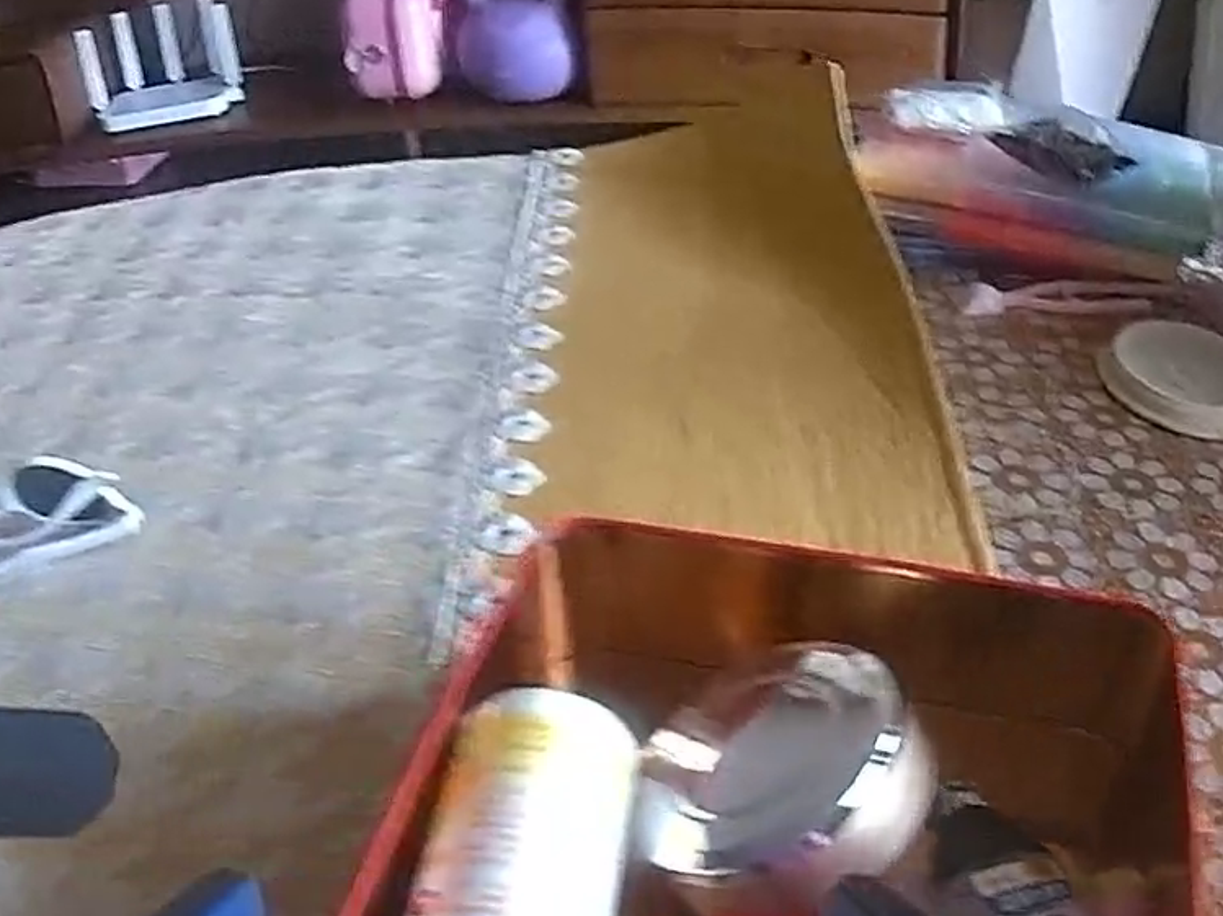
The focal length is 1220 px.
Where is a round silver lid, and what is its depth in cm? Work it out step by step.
Pixel: (786, 751)
Endpoints: (639, 822), (904, 699)
Size in the image = √((904 - 639)² + (822 - 699)²) = 292 px
Physical size ≈ 7.2 cm
Depth = focal length × physical size / size in the image = 1220 × 7.2 / 292 = 30.1 cm
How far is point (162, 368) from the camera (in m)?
0.55
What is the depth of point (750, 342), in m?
0.53
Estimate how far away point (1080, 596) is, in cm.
30.7
